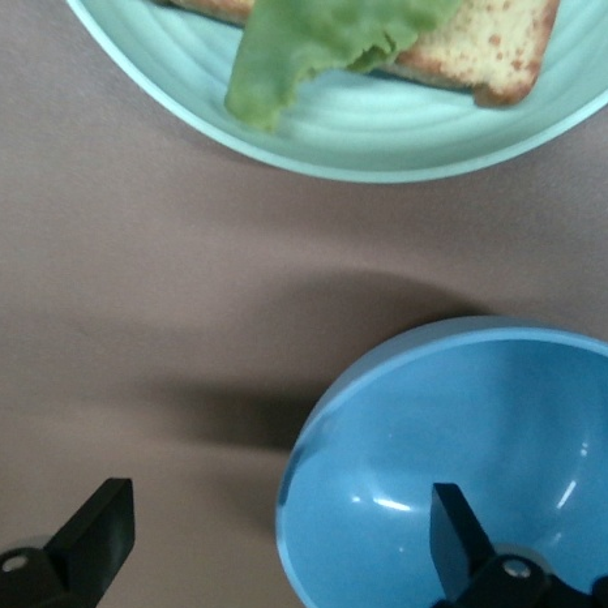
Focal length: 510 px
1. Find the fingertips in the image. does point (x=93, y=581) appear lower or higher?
Lower
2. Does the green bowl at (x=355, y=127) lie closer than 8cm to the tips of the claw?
No
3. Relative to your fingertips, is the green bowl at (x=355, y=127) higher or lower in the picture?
Higher
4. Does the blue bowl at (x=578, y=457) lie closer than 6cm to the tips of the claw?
No
